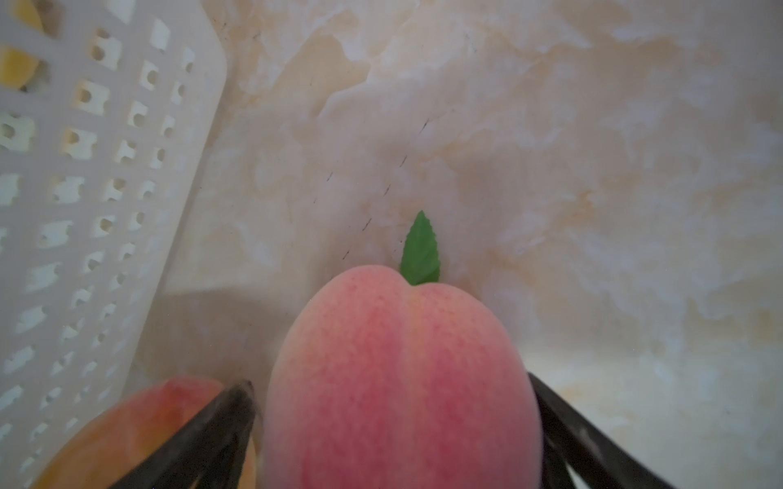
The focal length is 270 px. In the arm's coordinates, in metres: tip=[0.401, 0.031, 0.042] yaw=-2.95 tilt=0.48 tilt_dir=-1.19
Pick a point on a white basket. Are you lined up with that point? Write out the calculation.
White basket: at (104, 126)
Where the gripper would land: (390, 356)
Gap right in the image ≈ -0.073 m
Gap up in the image ≈ 0.078 m
Image right, in the arm's axes = (cos(yaw), sin(yaw)) = (cos(-2.95), sin(-2.95)) = (-0.982, -0.190)
Image up, in the arm's axes = (-sin(yaw), cos(yaw)) = (0.190, -0.982)
Move = gap right × image right + gap up × image up = -0.073 × (-0.982, -0.190) + 0.078 × (0.190, -0.982) = (0.087, -0.063) m
Goal = tip + move = (0.401, 0.031) + (0.087, -0.063) = (0.488, -0.032) m
Distance to move = √(0.087² + (-0.063)²) = 0.107 m
Lined up (within 0.02 m)? 0.107 ≥ 0.02, so no
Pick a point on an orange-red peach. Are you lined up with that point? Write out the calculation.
Orange-red peach: at (126, 433)
Where the gripper would land: (390, 356)
Gap right in the image ≈ -0.080 m
Gap up in the image ≈ -0.008 m
Image right, in the arm's axes = (cos(yaw), sin(yaw)) = (cos(-2.95), sin(-2.95)) = (-0.982, -0.190)
Image up, in the arm's axes = (-sin(yaw), cos(yaw)) = (0.190, -0.982)
Move = gap right × image right + gap up × image up = -0.080 × (-0.982, -0.190) + (-0.008) × (0.190, -0.982) = (0.077, 0.023) m
Goal = tip + move = (0.401, 0.031) + (0.077, 0.023) = (0.478, 0.054) m
Distance to move = √(0.077² + 0.023²) = 0.080 m
Lined up (within 0.02 m)? 0.080 ≥ 0.02, so no
